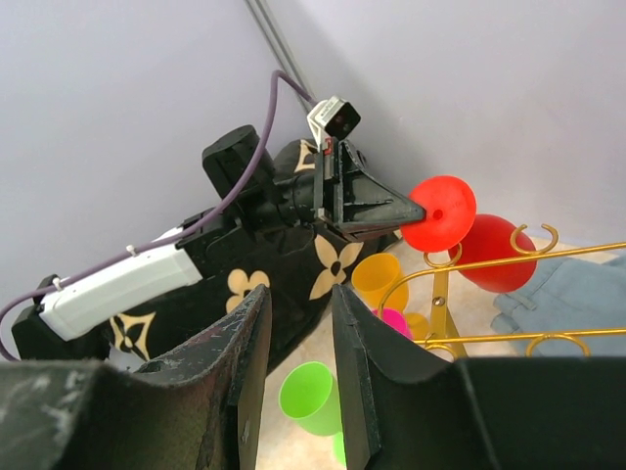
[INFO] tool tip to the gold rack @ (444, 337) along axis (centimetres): 4.8
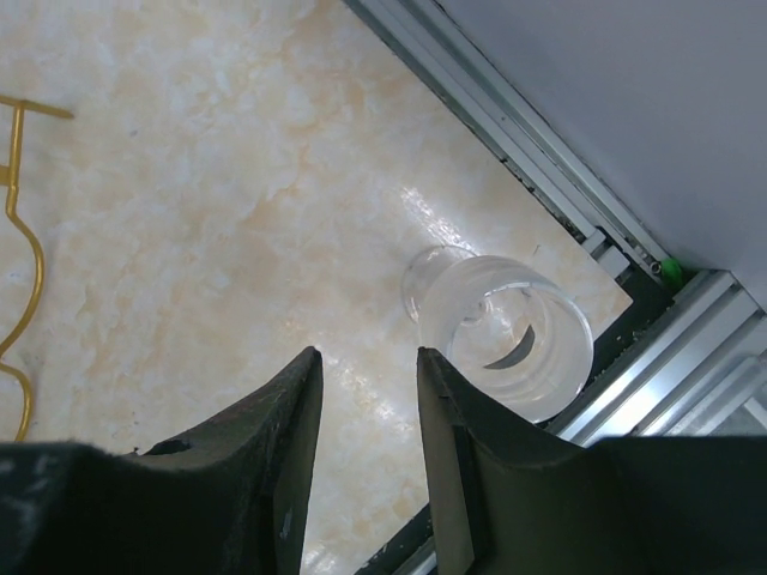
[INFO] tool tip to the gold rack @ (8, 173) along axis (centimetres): 18.9
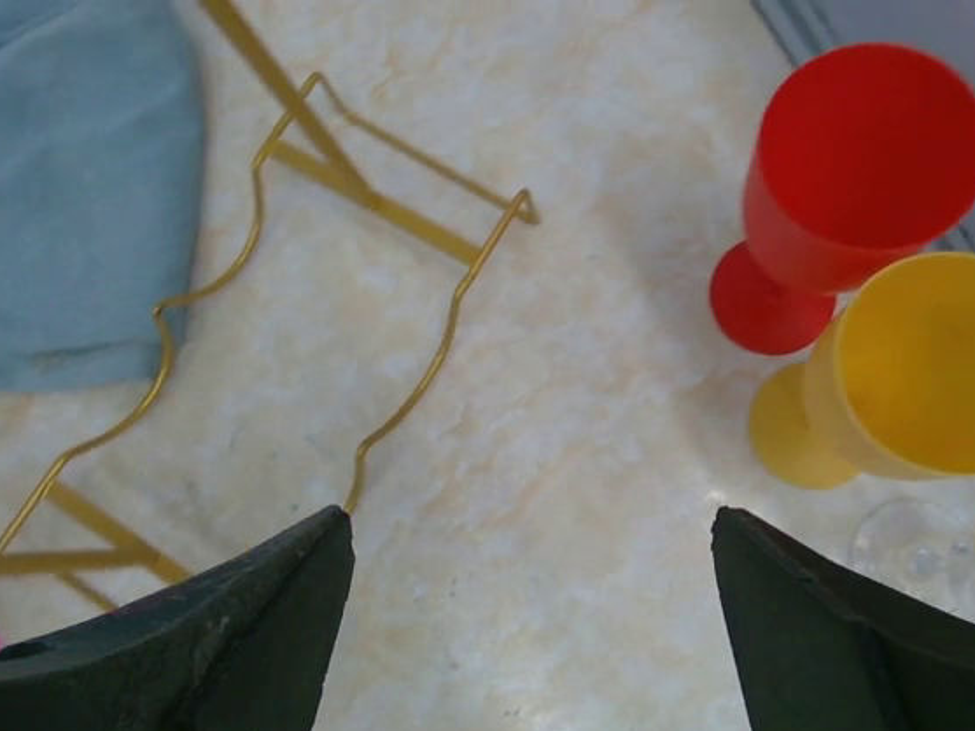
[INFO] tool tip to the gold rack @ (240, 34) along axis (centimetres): 19.3
